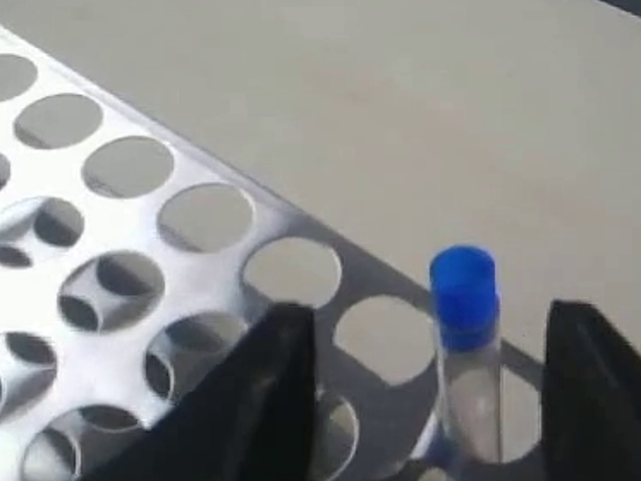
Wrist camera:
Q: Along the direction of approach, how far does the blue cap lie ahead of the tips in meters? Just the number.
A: 0.028
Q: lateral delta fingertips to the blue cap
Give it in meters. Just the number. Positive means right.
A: 0.005
